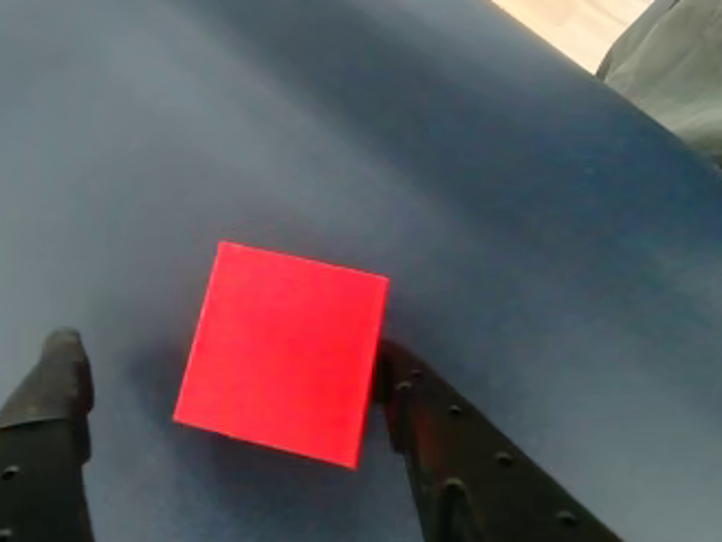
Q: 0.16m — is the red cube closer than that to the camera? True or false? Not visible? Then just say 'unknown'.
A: True.
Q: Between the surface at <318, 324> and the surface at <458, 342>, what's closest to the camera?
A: The surface at <318, 324>.
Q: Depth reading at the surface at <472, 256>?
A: 0.158m.
